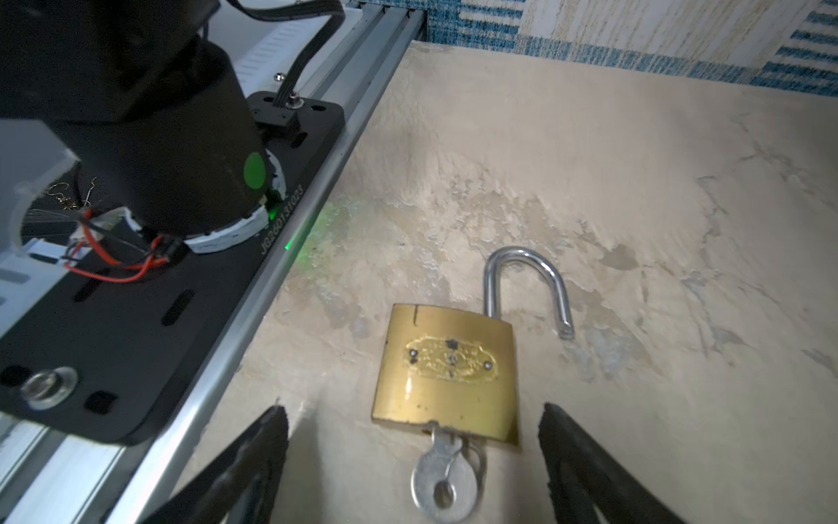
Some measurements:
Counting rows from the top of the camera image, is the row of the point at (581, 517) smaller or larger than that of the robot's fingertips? larger
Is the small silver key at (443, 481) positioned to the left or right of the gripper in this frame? right
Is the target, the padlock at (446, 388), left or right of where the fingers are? right
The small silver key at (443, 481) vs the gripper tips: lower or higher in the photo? lower
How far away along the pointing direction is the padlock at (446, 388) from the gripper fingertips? 0.007 m
